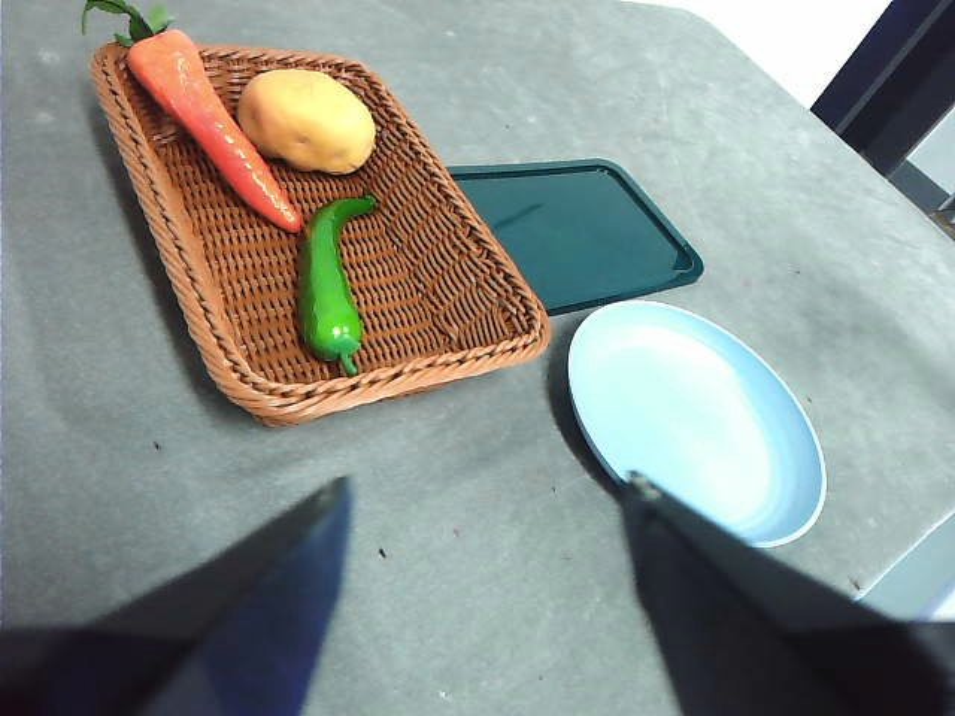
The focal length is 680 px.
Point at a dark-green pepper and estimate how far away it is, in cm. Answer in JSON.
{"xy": [333, 328], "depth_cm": 36.8}
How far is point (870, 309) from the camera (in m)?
0.696
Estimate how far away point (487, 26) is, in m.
0.777
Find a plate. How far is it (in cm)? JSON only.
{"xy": [681, 406], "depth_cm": 49.4}
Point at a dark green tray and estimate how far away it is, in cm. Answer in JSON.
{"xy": [588, 239], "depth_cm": 58.0}
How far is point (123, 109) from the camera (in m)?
0.380
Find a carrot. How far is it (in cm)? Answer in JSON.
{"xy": [164, 58], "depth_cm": 39.9}
